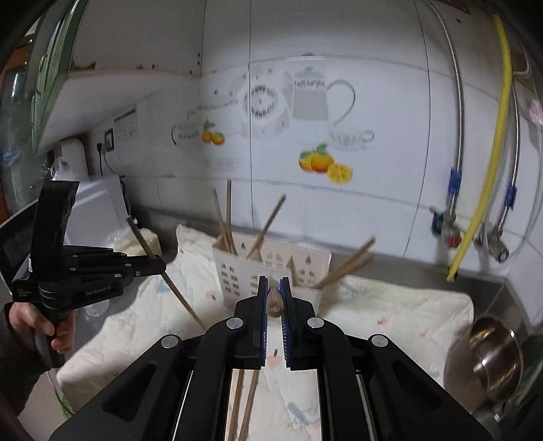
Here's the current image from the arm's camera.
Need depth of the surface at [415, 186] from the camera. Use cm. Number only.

29.5

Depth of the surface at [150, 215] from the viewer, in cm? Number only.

58.6

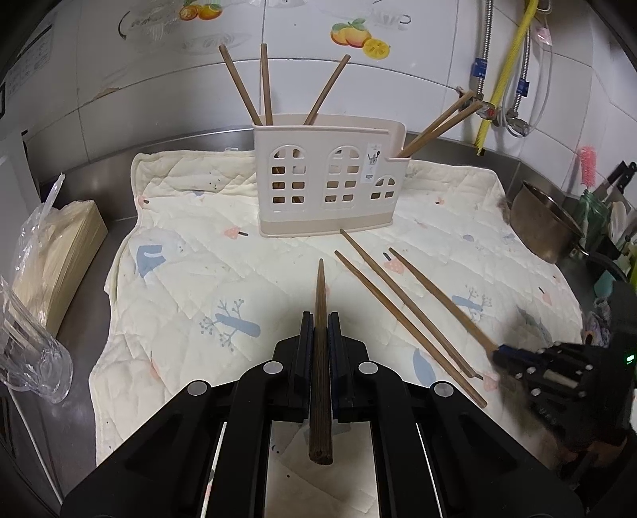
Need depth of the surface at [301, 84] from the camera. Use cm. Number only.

30.3

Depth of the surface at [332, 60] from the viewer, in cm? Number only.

28.3

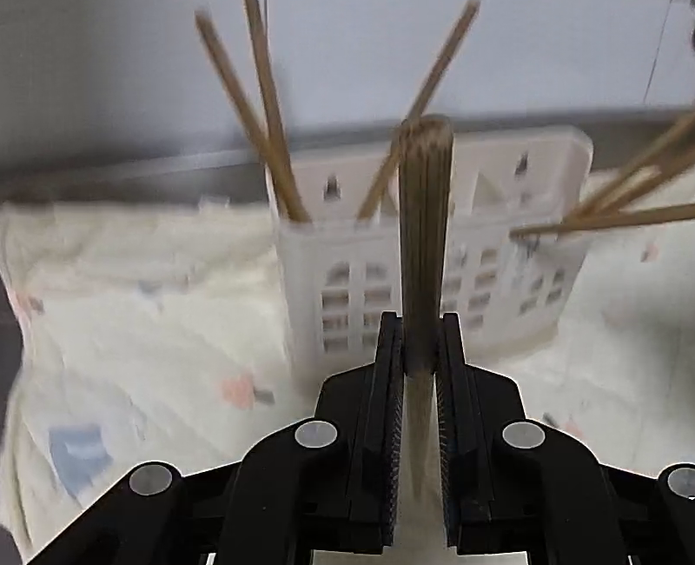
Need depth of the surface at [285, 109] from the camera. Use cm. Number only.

35.3

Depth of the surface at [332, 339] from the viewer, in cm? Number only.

30.2

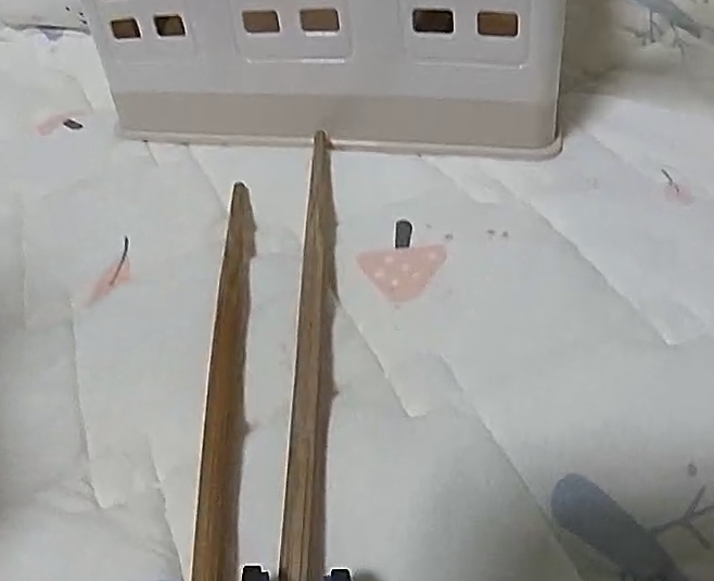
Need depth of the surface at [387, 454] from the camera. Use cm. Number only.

14.8

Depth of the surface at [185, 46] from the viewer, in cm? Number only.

24.8

